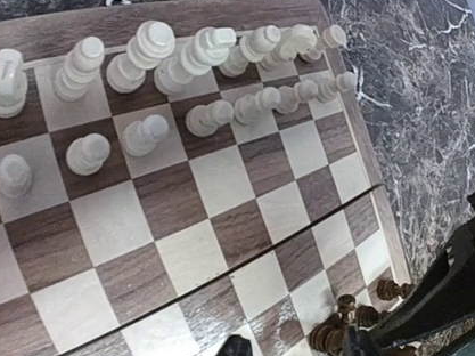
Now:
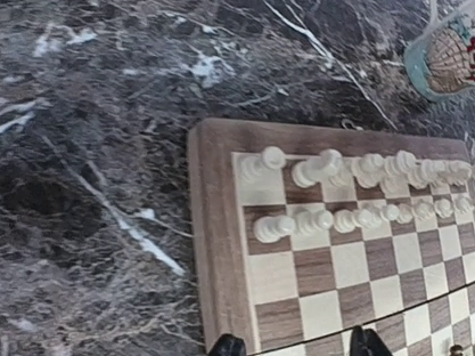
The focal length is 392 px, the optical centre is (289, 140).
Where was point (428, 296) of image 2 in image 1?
[274, 238]
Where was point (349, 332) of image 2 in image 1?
[133, 328]
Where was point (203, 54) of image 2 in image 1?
out of view
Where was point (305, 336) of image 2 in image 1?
[59, 348]
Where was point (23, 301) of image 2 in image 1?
out of view
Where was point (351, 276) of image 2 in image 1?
[117, 241]
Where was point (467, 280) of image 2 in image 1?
[343, 198]
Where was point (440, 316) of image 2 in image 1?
[301, 263]
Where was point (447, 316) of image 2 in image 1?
[314, 260]
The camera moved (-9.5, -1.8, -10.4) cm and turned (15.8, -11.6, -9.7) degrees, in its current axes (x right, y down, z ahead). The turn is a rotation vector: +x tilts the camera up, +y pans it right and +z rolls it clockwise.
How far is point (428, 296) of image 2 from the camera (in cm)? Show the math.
Match in image 1: (274, 238)
Lens distortion: too large to triangulate
Estimated depth ~ 28.9 cm
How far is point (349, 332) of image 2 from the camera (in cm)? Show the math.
Match in image 1: (133, 328)
Lens distortion: too large to triangulate
Estimated depth ~ 23.9 cm
